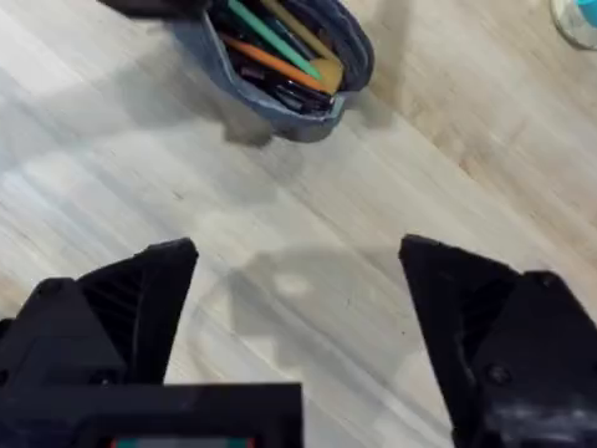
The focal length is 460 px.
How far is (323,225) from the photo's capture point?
18.32 inches

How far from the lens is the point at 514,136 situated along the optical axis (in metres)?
0.477

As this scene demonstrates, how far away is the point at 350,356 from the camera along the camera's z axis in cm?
46.5

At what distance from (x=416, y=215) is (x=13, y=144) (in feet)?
1.354

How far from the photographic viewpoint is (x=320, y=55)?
1.454ft

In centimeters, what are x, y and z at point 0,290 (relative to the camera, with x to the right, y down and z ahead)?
(-29.5, 6.6, 44.8)

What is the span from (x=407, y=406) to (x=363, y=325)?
0.094 m

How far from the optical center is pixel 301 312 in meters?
0.463

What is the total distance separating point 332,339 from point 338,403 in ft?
0.215

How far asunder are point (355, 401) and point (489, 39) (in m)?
0.402

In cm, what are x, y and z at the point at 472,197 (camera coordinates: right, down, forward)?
(18.0, -2.8, 47.3)

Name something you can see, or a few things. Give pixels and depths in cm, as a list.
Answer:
- bag [280, 61]: 42.0 cm

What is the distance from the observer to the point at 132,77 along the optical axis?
45.7 cm

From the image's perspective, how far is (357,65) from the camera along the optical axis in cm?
42.3

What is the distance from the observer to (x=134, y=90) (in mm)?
457
